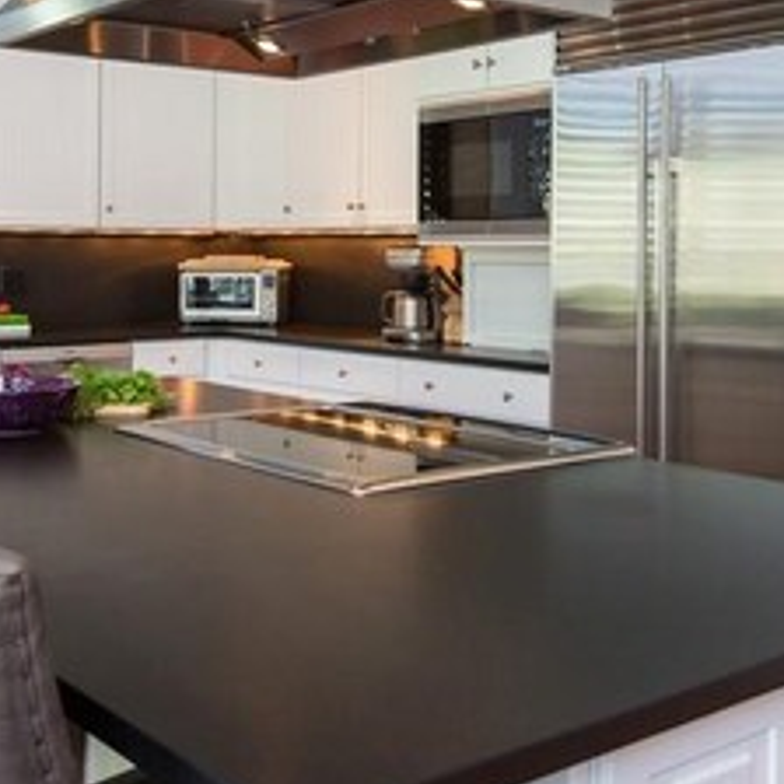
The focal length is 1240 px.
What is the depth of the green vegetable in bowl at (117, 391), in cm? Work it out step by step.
Endpoints: (75, 393), (168, 393)
True size ≈ 21.5 cm
Size in pixels = 168 - 75 = 93 px
Depth = focal length × true size / size in pixels = 1240 × 21.5 / 93 = 286.7 cm
